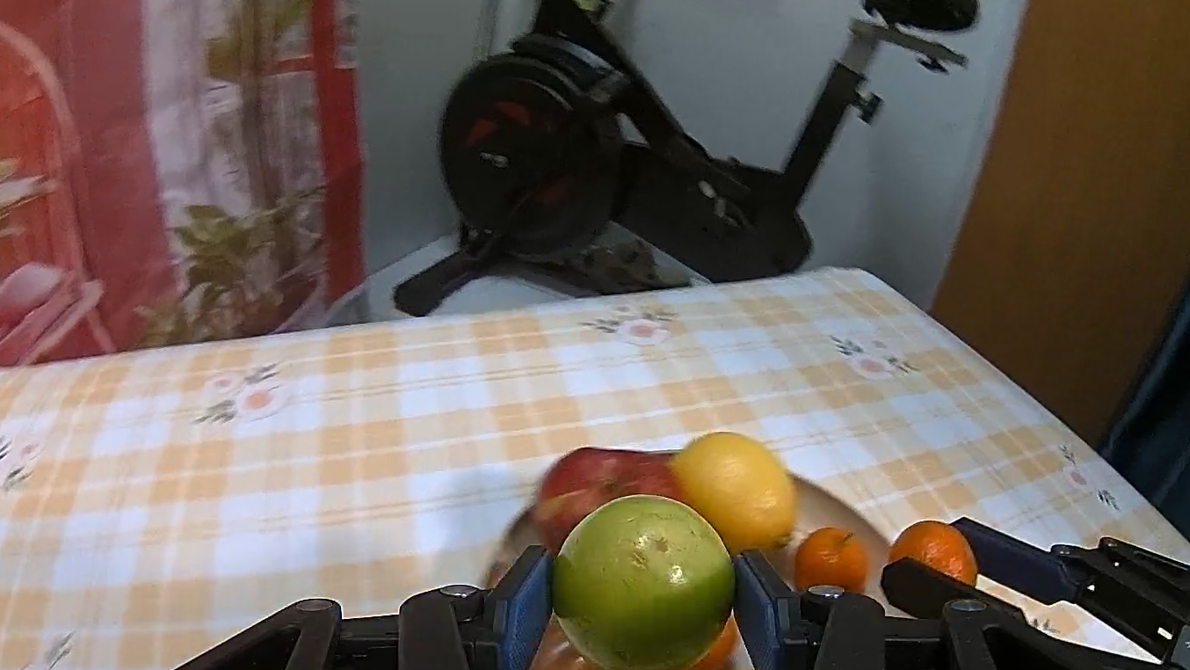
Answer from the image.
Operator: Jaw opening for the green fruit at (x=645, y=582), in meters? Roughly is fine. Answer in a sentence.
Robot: The green fruit at (x=645, y=582) is roughly 0.04 m across.
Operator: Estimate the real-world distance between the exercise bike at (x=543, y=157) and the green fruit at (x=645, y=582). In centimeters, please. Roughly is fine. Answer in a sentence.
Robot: The straight-line distance between the exercise bike at (x=543, y=157) and the green fruit at (x=645, y=582) is 126 cm.
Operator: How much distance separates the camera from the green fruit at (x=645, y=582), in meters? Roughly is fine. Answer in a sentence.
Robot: The distance between the lens and the green fruit at (x=645, y=582) is 0.13 m.
